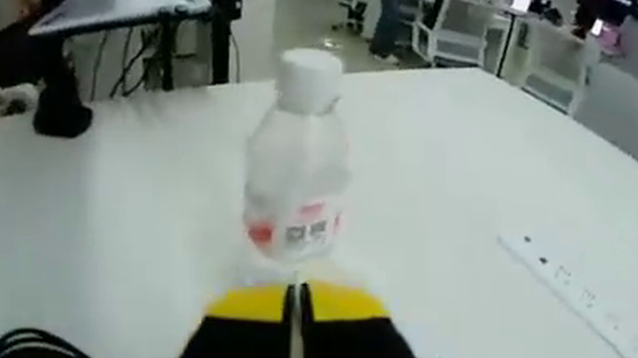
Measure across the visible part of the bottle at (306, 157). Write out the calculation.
Real span ≈ 5.3 cm
Edge pixels: (248, 155), (347, 159)
Apparent span = √((347 − 248)² + (159 − 155)²) = 99 px
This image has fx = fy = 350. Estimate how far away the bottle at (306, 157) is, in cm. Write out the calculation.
Distance = focal length × real span / apparent span = 350 × 5.3 / 99 = 18.7 cm
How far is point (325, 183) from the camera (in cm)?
17.6
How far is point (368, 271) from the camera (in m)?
0.268
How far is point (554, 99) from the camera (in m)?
1.784
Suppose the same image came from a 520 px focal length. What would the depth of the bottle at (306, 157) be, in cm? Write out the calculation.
Distance = focal length × real span / apparent span = 520 × 5.3 / 99 = 27.8 cm
